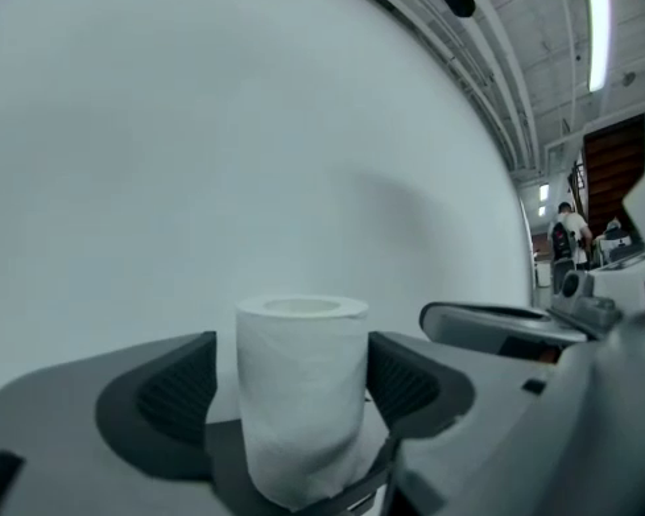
Measured from the camera, the roll at pixel (302,395) is 2.5 inches away.
As for point (460,176) and point (334,238), the farther away is point (460,176).
The straight-line distance between the roll at pixel (302,395) and point (259,149) is 7.4 inches.
